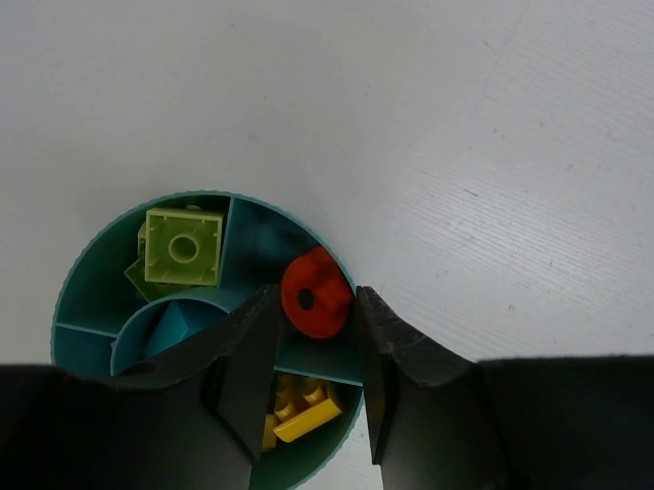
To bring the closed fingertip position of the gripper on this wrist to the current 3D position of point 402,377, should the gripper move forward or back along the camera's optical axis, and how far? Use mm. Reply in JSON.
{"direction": "back", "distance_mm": 82}

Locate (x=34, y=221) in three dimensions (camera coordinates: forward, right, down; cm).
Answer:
(27.9, -20.8, -2.1)

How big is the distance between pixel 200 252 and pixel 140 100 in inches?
6.18

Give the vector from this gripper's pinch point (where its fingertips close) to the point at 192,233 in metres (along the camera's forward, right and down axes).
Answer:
(0.028, -0.055, -0.024)

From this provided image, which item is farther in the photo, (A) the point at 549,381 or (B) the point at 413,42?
(B) the point at 413,42

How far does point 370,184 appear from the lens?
0.885ft

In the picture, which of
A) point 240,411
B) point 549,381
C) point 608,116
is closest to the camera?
point 549,381

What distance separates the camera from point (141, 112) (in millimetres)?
273

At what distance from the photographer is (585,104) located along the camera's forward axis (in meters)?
0.263

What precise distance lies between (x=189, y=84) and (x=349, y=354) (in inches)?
8.21

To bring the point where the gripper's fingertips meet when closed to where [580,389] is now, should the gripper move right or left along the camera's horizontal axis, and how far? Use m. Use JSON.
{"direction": "right", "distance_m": 0.027}

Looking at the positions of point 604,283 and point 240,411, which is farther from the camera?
point 604,283

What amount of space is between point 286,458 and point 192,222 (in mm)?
126

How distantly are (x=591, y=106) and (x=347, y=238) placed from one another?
0.603 ft

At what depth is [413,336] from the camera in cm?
9.5

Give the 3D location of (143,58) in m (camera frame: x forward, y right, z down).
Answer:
(0.271, -0.128, -0.132)

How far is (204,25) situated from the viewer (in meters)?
0.269

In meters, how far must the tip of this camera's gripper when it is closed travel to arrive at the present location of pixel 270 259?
0.114

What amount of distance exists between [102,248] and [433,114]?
0.703 feet

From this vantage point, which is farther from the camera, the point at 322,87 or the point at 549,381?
the point at 322,87

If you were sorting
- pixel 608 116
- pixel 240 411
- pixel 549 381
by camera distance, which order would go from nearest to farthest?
pixel 549 381 < pixel 240 411 < pixel 608 116

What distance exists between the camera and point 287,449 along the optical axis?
0.206 m

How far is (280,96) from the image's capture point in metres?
0.269

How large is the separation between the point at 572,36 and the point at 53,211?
37.3 cm

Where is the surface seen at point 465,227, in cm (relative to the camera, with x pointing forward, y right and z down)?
(26.9, 9.1, -1.6)

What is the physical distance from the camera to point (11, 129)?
0.907 feet

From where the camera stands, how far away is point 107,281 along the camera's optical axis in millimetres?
217
